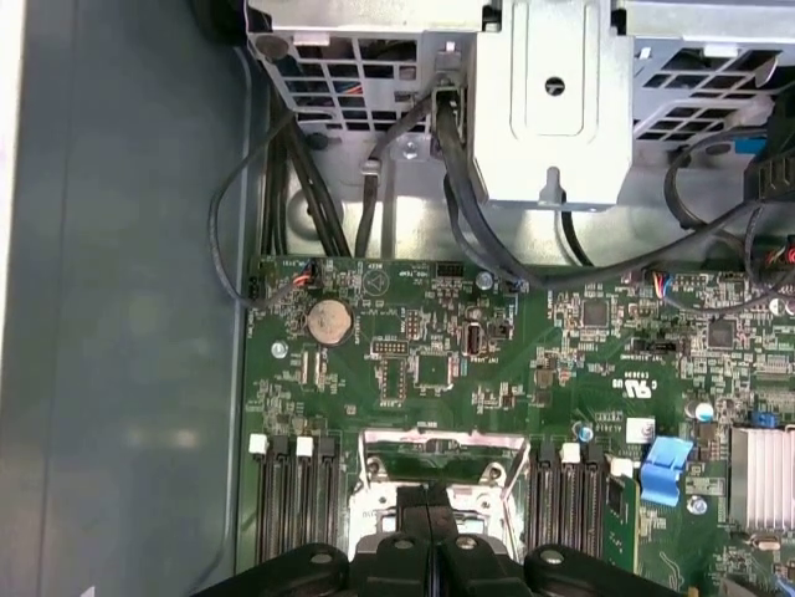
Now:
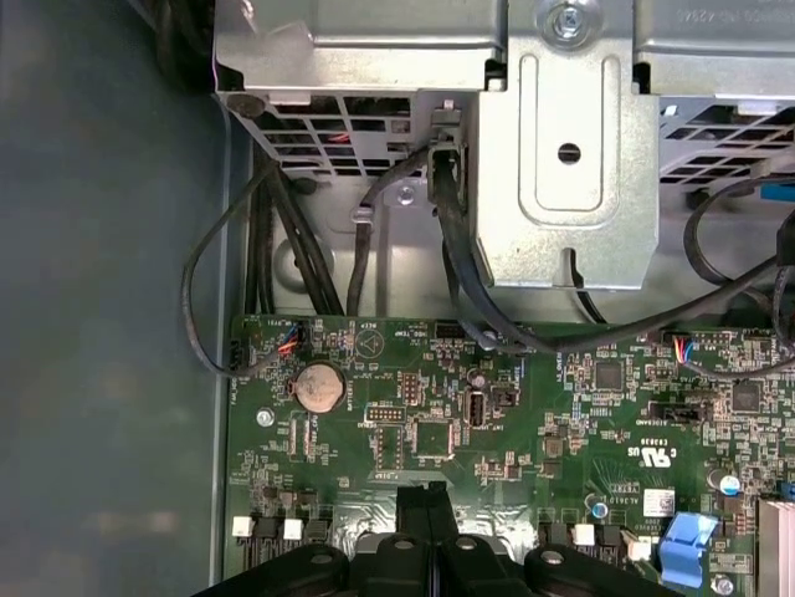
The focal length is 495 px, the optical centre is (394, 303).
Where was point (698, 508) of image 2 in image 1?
[676, 435]
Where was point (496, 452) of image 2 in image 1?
[491, 382]
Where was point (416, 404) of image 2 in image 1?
[418, 338]
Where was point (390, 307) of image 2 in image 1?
[395, 252]
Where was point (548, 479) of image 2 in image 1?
[539, 408]
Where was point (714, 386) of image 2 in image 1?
[692, 324]
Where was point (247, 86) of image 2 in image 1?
[275, 27]
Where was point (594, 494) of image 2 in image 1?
[581, 422]
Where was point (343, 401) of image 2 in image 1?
[351, 334]
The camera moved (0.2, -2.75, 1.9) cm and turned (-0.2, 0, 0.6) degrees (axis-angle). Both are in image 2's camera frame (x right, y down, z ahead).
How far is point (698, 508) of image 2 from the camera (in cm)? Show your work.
Match in image 1: (676, 435)
Lens distortion: small
With the camera's turn undone = (676, 435) rotated by (0.2, 0, -0.6) degrees = (677, 430)
Parallax in y = 430 - 508 = -78 px
Pixels from centre = 430 - 303 = 127 px
Depth = (focal length * move down - pixels from centre * move ahead) / parallax = (495 * (-2.75) - 127 * 1.9) / (-78) = (-1361.25 - 241.3) / (-78) = -1602.55 / (-78) = 20.5 cm
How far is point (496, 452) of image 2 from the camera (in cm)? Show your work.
Match in image 1: (491, 382)
Lens distortion: small
With the camera's turn undone = (491, 382) rotated by (0.2, 0, -0.6) degrees = (492, 379)
Parallax in y = 379 - 452 = -73 px
Pixels from centre = 379 - 303 = 76 px
Depth = (focal length * move down - pixels from centre * move ahead) / parallax = (495 * (-2.75) - 76 * 1.9) / (-73) = (-1361.25 - 144.4) / (-73) = -1505.65 / (-73) = 20.6 cm
